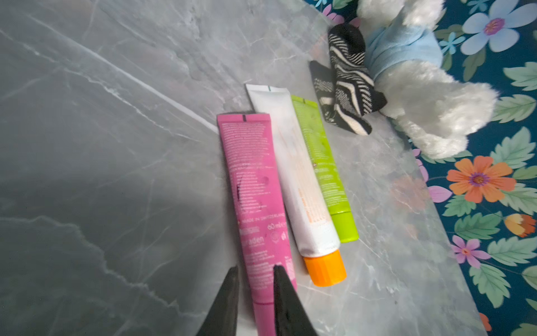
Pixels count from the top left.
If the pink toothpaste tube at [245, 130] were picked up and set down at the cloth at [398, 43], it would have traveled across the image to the right.
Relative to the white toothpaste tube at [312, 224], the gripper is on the left.
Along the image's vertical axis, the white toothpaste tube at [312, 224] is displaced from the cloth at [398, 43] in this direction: down.
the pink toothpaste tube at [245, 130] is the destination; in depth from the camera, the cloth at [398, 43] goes closer
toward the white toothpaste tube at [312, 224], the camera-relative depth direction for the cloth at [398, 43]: closer
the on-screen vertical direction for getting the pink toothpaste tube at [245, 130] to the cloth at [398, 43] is up
